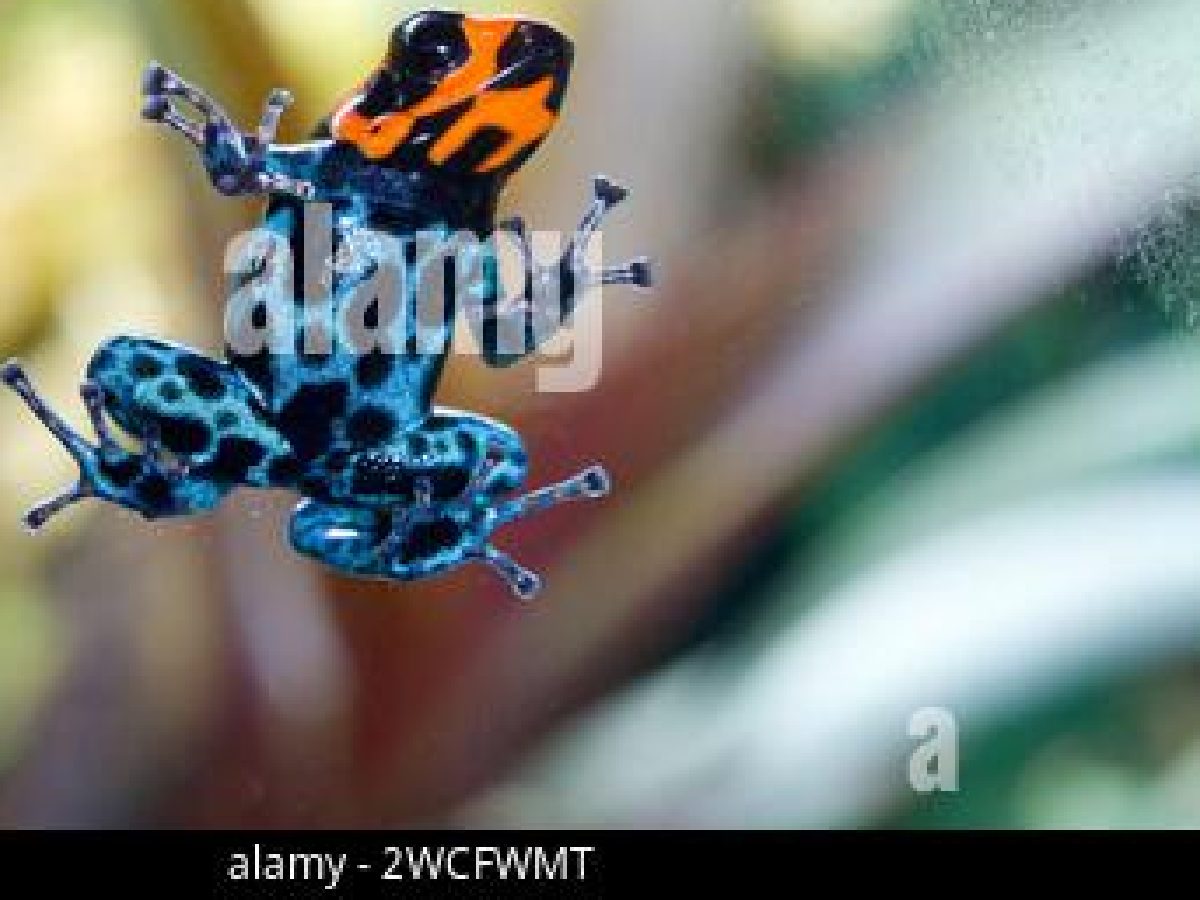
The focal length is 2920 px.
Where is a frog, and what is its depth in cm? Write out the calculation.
Position in the image: (344, 383)
Edges: (176, 516), (533, 19)
Span in pixels = √((533 - 176)² + (516 - 19)²) = 612 px
Actual span ≈ 2.1 cm
Distance = focal length · actual span / span in pixels = 2920 · 2.1 / 612 = 10.0 cm
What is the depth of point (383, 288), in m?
0.10
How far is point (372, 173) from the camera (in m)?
0.10
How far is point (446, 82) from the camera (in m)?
0.10
